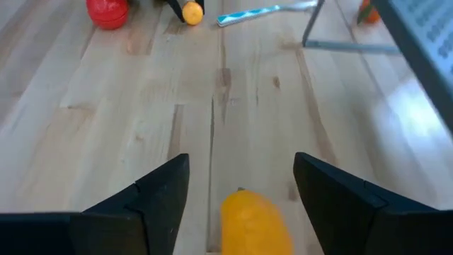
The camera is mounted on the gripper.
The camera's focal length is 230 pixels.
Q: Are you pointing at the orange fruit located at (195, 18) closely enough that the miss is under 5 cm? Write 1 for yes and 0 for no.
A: 0
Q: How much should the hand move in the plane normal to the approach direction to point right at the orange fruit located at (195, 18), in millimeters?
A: 55 mm left and 85 mm up.
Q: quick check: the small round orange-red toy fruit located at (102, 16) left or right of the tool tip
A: Left.
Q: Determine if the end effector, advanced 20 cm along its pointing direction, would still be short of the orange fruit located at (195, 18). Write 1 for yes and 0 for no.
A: 1
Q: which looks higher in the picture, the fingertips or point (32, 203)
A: The fingertips.
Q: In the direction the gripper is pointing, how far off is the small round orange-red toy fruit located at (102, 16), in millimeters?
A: 250 mm.
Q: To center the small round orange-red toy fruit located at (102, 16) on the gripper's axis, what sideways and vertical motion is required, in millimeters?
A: 179 mm left and 86 mm up.
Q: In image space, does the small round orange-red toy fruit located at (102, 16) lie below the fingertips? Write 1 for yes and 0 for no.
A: 0.
